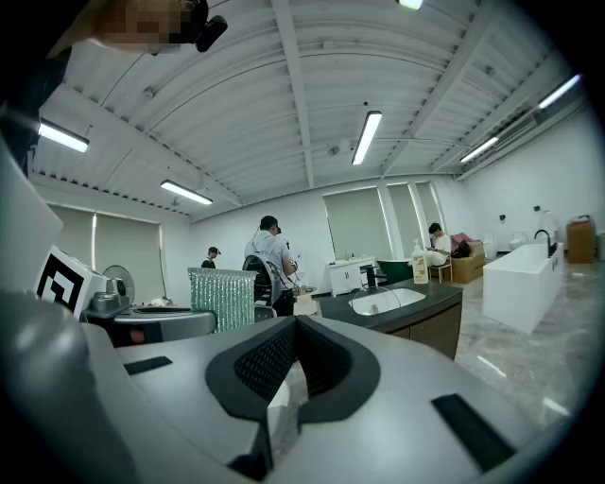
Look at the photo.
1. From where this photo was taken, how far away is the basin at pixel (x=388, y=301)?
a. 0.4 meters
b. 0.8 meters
b
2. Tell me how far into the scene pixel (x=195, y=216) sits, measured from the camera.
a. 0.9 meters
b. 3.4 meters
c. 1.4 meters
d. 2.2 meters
b
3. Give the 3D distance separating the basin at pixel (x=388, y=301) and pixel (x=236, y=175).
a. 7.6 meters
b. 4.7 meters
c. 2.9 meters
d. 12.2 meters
c
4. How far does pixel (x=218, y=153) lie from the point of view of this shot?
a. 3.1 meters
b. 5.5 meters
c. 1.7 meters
c
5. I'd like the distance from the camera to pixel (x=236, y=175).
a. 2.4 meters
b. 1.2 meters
a
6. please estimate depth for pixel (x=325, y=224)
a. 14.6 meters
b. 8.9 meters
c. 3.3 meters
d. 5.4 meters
c
